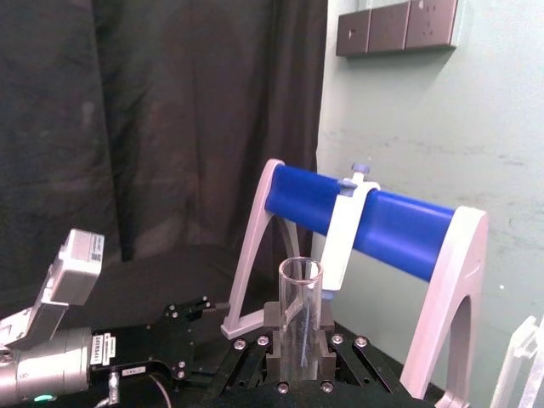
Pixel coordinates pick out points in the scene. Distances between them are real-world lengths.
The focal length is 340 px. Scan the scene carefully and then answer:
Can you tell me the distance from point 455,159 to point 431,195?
88 millimetres

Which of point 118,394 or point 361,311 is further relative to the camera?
point 361,311

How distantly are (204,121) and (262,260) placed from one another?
409 mm

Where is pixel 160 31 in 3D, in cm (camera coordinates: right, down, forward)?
(-21.7, -33.9, 64.8)

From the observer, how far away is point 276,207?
47.4 cm

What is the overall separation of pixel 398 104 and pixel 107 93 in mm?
591

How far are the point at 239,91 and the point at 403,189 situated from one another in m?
0.435

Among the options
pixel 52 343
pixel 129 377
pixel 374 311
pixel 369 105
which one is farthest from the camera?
pixel 374 311

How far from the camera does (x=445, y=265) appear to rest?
0.285 m

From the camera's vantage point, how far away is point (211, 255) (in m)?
0.803

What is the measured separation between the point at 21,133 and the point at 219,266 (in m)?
0.444

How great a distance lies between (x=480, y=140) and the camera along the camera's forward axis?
0.616 m

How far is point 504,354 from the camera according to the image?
0.658 meters

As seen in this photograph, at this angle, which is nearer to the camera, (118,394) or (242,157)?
(118,394)

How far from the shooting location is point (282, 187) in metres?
0.469

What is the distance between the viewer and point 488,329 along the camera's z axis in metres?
0.669

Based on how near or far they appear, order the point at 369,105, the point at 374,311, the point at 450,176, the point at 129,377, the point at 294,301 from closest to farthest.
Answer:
the point at 294,301 → the point at 129,377 → the point at 450,176 → the point at 369,105 → the point at 374,311

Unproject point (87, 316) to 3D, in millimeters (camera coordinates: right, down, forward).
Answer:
(-312, 191, 565)

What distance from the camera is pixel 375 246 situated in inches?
13.73

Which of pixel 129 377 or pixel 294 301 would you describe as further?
pixel 129 377

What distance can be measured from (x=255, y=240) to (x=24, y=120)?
43.3cm

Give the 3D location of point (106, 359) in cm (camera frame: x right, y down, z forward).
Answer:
(-15.5, 14.6, 31.2)

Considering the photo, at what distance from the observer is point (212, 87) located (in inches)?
29.10
